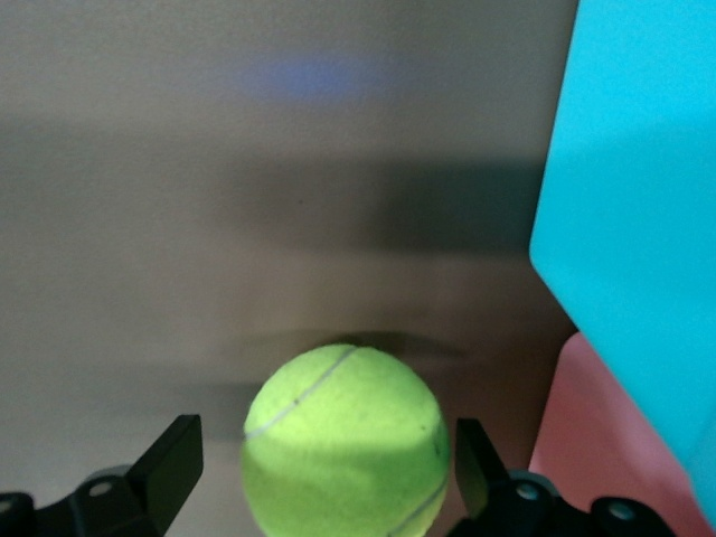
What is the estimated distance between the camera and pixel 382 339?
15.7cm

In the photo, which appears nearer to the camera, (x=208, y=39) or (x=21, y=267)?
(x=208, y=39)

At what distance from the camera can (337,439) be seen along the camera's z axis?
0.120 m

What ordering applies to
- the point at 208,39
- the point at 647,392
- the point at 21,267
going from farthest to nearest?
1. the point at 21,267
2. the point at 208,39
3. the point at 647,392

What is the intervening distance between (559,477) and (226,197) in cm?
15.4

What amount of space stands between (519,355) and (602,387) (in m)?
0.032

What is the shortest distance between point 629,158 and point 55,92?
0.480ft

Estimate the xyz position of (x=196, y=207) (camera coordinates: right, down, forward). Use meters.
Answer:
(-0.051, -0.019, 0.133)

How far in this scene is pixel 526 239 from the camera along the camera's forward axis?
0.145 meters

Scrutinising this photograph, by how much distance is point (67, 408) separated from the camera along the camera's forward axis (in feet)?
0.524

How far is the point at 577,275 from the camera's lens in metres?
0.114

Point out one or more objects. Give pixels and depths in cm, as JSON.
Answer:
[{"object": "ball", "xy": [348, 449], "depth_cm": 11.9}]

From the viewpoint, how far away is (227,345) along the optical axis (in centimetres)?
15.3

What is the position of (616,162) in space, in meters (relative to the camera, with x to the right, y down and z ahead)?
(0.058, -0.024, 0.098)

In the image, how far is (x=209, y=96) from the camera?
12.1cm

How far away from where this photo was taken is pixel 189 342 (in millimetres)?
152

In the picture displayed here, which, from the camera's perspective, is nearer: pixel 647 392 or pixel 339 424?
pixel 647 392

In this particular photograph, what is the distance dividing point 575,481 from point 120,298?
16.8 centimetres
